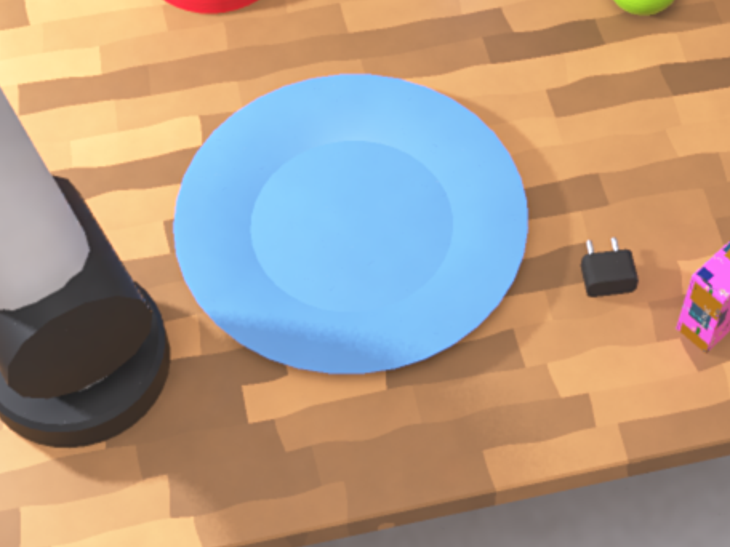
> Estimate how far the plate seen at (351, 224) lies from the plug seen at (609, 271) in the physical scene.
Around 19.9 centimetres.
> Please report the distance between the lens and the plate seen at (351, 224).
Around 116.7 centimetres.
> Roughly how far is the surface at (232, 135) from the surface at (239, 151) in the actual scene?
Around 1.5 centimetres.
> Estimate the distance between the camera and the plug seen at (609, 271).
Around 111.8 centimetres.
> Estimate the distance between the camera and the surface at (232, 135).
Around 119.9 centimetres.
> Tell me how far into the scene the surface at (489, 186) sits, measured from the camera.
Around 117.1 centimetres.
> is the surface at (679, 362) closer than 80 centimetres to the camera
No.
